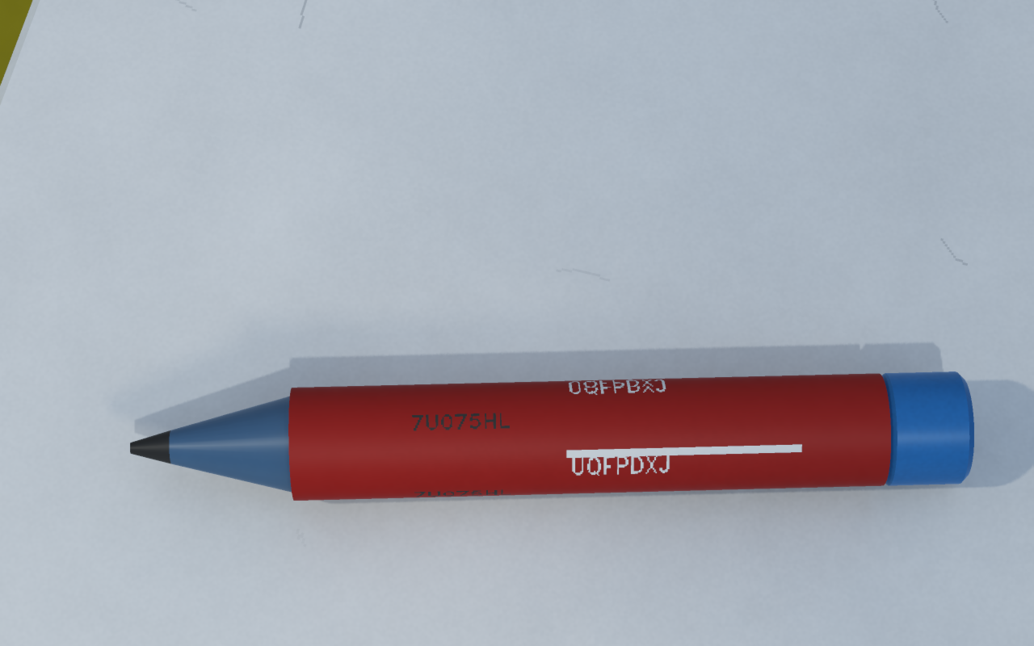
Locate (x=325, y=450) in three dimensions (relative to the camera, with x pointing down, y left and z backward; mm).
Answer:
(20, 30, -361)

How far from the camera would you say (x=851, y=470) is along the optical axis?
0.36 meters

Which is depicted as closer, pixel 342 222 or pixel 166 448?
pixel 166 448

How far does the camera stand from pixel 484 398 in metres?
0.36

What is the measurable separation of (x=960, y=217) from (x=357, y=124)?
107mm

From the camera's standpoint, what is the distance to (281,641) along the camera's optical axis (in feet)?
1.20

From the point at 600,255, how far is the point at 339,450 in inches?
2.45

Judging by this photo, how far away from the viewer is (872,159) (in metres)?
0.40

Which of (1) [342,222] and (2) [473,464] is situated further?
(1) [342,222]

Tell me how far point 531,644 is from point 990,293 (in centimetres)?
10.1

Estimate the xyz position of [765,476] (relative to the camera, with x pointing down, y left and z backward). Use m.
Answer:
(0.025, -0.040, -0.365)

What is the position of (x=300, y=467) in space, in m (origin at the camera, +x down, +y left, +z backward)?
(0.023, 0.034, -0.361)

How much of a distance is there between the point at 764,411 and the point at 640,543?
0.03 meters

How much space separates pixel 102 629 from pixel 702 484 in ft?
0.33

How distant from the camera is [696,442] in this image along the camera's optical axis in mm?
362

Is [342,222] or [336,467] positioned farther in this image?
[342,222]

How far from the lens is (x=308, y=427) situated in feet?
1.19

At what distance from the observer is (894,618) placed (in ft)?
1.21

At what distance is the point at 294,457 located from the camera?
0.36 m

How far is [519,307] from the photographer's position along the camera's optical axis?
389mm

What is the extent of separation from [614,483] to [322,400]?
0.05 m
